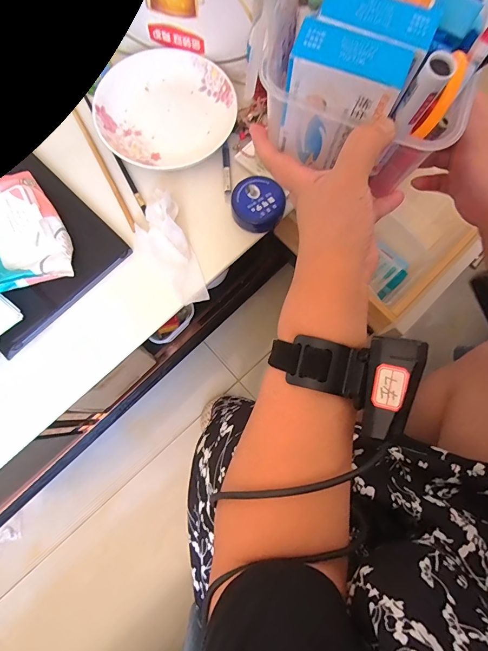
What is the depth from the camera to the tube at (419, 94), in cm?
21.8
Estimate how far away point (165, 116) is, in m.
0.459
